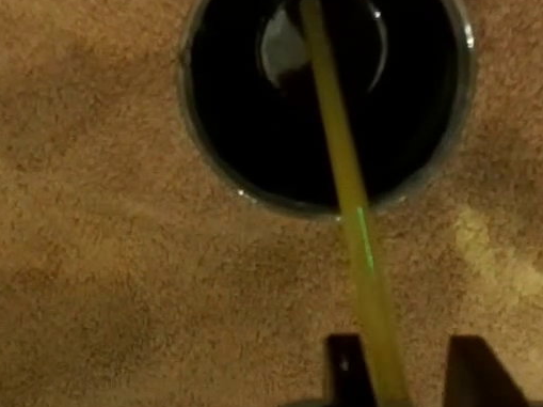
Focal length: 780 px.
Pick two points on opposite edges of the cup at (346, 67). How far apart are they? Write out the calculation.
True size ~ 7.4 cm
Endpoints: (179, 69), (473, 66)
Size in pixels = sqrt((473 - 179)**2 + (69 - 66)**2) = 294 px
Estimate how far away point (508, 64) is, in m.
0.273
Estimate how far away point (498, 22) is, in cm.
26.8
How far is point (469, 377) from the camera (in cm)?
15.0
